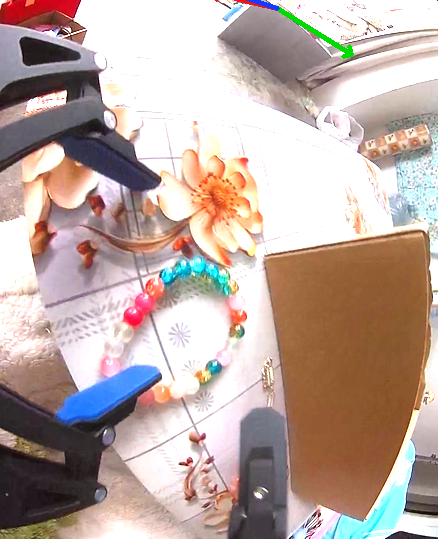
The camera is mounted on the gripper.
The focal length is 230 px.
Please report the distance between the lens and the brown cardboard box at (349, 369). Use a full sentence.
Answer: Relative to the camera, the brown cardboard box at (349, 369) sits at a depth of 11.8 cm.
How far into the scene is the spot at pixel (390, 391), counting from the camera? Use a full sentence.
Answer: The camera sees the spot at pixel (390, 391) at a depth of 9.4 cm.
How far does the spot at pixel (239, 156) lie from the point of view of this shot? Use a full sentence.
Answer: Looking through the camera, the spot at pixel (239, 156) is about 16.2 cm away.
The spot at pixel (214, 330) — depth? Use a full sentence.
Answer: The distance between the lens and the spot at pixel (214, 330) is 14.2 cm.
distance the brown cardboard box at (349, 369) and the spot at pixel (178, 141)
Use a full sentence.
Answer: A string stretched from the brown cardboard box at (349, 369) to the spot at pixel (178, 141) would measure 17.8 cm.
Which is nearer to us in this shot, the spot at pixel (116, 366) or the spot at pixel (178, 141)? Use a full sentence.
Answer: Looking at the spot at pixel (116, 366) and the spot at pixel (178, 141), what sits nearer the lens is the spot at pixel (116, 366).
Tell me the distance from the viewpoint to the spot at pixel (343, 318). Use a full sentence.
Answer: The depth of the spot at pixel (343, 318) is 11.8 cm.
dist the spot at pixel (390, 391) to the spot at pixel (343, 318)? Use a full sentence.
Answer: The straight-line distance between the spot at pixel (390, 391) and the spot at pixel (343, 318) is 5.5 cm.
